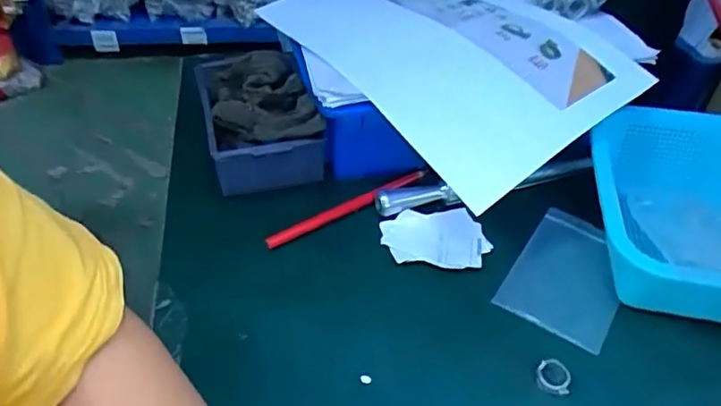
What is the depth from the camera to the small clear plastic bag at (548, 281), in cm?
45.2
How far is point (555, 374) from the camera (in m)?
0.381
